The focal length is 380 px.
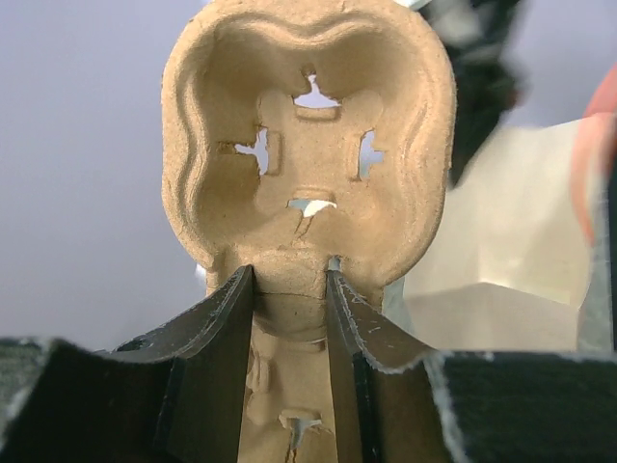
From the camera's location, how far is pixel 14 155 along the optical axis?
53.0 cm

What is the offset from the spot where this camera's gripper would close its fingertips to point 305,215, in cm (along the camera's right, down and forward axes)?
(0.5, -2.6, 1.9)

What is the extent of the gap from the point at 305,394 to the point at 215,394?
113 mm

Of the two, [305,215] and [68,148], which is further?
[68,148]

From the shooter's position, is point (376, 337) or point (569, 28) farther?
point (569, 28)

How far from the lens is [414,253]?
0.132m

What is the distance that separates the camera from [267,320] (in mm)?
152

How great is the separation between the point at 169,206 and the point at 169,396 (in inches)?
3.83

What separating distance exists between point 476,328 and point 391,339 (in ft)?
1.628

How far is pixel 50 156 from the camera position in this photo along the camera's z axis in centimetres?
56.8

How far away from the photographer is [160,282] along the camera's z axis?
743mm

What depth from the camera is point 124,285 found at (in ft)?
2.237

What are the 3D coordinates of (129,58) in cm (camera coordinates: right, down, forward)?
(-31.2, -30.8, 65.6)

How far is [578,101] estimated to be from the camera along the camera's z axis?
678 mm

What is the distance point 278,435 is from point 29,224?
1.785ft

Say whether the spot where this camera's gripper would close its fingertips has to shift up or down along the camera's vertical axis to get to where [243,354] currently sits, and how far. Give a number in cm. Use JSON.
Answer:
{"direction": "down", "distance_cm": 2.1}

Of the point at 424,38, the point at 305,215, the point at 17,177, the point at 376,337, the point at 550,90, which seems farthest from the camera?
the point at 550,90

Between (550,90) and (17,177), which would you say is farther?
(550,90)

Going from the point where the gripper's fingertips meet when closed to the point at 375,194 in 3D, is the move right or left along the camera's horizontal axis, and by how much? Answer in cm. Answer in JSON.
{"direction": "right", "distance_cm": 3.5}

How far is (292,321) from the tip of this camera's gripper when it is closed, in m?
0.017

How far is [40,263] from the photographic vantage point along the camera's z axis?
22.25 inches

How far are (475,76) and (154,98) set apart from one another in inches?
23.84

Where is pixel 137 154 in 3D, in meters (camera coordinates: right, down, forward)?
(-0.309, -0.144, 0.684)

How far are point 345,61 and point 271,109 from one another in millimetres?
45

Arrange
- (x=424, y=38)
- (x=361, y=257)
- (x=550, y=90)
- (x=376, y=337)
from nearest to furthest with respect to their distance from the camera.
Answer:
(x=376, y=337)
(x=424, y=38)
(x=361, y=257)
(x=550, y=90)

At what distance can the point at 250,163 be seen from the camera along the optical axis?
17.0 cm

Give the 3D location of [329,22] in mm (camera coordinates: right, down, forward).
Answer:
(7, -70, 123)
